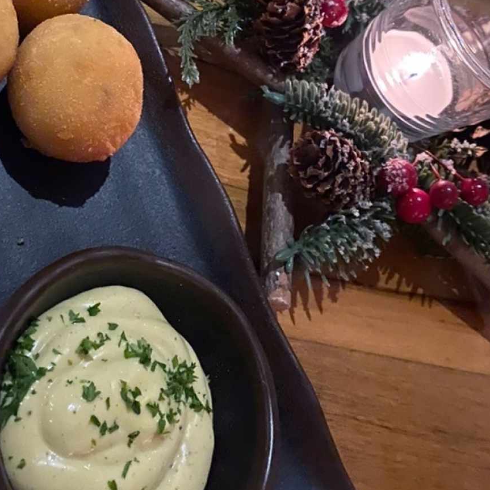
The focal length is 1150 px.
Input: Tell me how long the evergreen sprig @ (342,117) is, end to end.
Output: Physically, the evergreen sprig @ (342,117) is about 0.053 m in length.
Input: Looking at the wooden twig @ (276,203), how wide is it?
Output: Width-wise, the wooden twig @ (276,203) comes in at 0.010 m.
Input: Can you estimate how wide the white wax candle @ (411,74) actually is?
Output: Width-wise, the white wax candle @ (411,74) comes in at 0.034 m.
